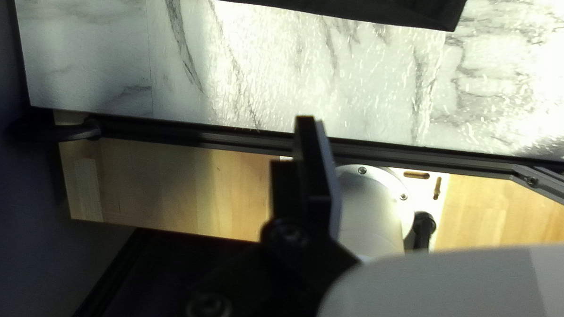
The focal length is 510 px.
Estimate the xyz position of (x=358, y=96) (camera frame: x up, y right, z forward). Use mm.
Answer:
(66, 80, 545)

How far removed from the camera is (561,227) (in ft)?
1.919

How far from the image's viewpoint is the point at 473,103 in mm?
531

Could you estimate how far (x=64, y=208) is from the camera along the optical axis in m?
0.725

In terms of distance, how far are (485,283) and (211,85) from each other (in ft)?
1.674

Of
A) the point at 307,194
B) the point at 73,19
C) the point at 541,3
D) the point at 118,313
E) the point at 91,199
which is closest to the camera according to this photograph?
the point at 307,194

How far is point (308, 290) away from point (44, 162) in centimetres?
65.5

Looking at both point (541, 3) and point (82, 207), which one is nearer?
point (541, 3)

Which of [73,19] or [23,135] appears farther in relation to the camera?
[23,135]

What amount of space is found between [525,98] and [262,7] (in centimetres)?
27.8

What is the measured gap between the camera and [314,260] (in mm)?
96

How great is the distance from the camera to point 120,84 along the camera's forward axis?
577mm

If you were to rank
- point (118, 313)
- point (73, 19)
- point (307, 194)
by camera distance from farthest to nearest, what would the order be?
point (118, 313)
point (73, 19)
point (307, 194)

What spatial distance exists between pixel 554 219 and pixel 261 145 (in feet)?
1.085

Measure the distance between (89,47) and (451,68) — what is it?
390mm

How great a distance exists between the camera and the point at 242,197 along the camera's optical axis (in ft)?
2.080

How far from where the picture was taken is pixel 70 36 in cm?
55.9

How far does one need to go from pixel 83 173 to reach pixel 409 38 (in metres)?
0.434

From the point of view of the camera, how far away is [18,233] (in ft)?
2.080

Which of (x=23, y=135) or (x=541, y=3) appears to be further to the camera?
(x=23, y=135)

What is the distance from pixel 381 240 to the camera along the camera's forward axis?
467 mm

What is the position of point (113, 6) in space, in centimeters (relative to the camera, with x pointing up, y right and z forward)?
(16.4, -18.2, 53.6)

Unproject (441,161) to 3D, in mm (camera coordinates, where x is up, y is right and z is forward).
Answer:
(-3, 169, 555)
